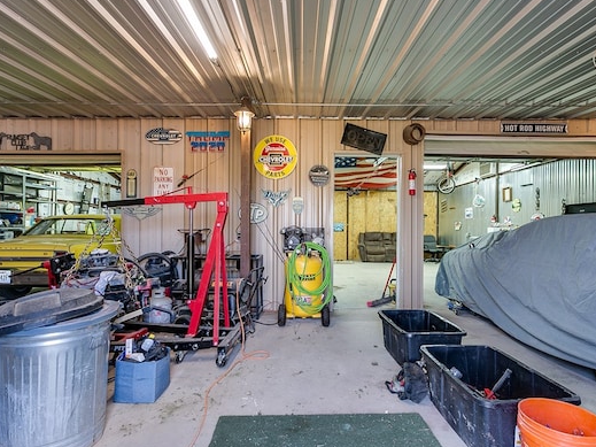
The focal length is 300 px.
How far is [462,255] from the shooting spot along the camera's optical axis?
4.43m

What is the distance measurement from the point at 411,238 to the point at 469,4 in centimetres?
314

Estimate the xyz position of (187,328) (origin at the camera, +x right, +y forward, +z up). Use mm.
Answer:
(-1119, 3063, -1057)

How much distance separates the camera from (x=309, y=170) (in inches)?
186

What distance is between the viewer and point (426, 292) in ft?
21.0

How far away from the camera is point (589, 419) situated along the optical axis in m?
1.44

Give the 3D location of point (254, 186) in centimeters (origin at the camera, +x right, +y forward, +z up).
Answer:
(-69, 476, 59)

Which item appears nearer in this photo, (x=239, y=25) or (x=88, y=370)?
(x=88, y=370)

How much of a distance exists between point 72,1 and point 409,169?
14.4 ft

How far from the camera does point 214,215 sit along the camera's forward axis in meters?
4.75

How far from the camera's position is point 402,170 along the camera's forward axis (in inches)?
188

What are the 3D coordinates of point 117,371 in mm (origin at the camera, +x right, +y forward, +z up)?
(-1372, 2307, -1125)

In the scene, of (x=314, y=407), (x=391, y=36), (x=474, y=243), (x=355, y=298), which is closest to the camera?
(x=314, y=407)

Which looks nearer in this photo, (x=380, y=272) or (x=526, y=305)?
(x=526, y=305)

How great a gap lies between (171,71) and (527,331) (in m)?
4.66

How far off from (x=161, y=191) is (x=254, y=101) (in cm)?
207

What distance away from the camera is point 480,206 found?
9.96 metres

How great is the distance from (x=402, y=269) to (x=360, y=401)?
2772 mm

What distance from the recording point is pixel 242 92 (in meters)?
3.90

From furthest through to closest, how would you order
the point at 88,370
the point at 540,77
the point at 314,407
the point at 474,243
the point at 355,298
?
the point at 355,298 → the point at 474,243 → the point at 540,77 → the point at 314,407 → the point at 88,370

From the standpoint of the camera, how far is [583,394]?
7.81ft

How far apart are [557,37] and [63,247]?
19.9ft

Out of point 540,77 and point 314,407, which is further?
point 540,77
